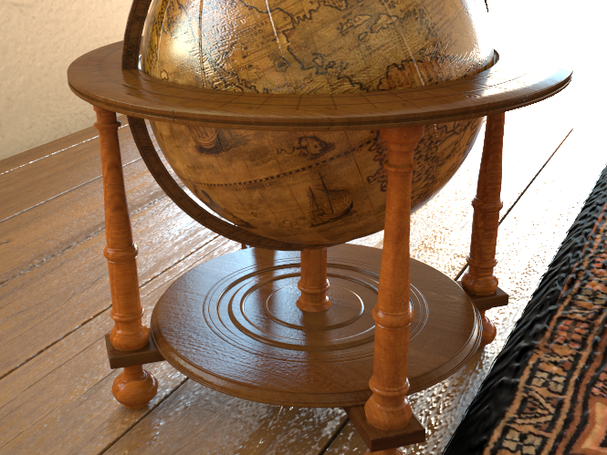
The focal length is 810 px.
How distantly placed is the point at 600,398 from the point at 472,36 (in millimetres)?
1133

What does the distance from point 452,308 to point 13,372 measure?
1379 mm

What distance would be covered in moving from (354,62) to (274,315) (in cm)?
90

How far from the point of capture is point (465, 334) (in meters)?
2.27

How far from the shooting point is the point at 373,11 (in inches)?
68.1

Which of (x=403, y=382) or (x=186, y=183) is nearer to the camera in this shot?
(x=403, y=382)

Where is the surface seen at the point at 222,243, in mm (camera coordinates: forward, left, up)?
(3461, 349, -67)

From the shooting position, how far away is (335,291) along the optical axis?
251cm

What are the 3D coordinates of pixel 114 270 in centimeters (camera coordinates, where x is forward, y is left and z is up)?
(216, 51, -12)

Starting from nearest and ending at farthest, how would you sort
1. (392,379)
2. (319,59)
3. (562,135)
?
1. (319,59)
2. (392,379)
3. (562,135)

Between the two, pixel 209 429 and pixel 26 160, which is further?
pixel 26 160

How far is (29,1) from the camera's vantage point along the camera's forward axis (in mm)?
4581

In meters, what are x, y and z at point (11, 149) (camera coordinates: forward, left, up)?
(4.63, 1.70, 0.45)

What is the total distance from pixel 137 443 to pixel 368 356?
676 mm

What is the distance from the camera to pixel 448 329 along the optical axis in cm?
229

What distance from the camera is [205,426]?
2255 mm

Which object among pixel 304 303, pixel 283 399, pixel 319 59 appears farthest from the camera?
pixel 304 303

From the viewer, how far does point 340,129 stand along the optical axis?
1.57 meters

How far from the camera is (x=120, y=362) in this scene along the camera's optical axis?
222cm

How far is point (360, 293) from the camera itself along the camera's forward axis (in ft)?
8.24

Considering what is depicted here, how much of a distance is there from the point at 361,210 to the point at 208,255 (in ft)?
4.98

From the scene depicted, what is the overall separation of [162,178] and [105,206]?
167mm

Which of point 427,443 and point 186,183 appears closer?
point 186,183
